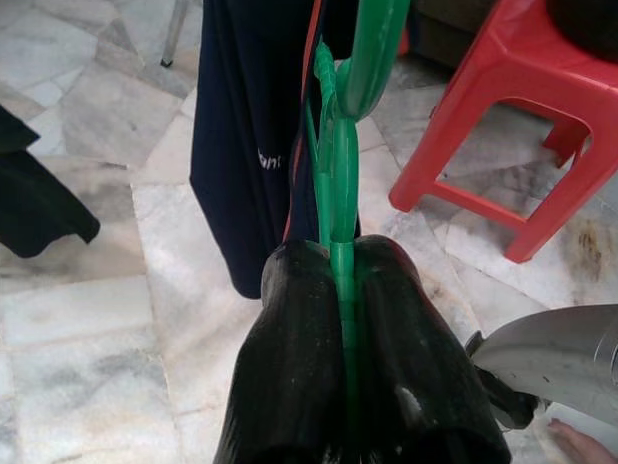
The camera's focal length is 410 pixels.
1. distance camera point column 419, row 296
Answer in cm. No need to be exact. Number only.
7
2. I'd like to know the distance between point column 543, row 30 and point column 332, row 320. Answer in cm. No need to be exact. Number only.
70
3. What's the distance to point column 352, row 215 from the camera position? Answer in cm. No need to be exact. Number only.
8
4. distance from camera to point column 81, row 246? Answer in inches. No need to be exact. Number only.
36
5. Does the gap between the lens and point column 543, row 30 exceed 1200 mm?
Nope.
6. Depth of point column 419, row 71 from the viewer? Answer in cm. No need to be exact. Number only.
113
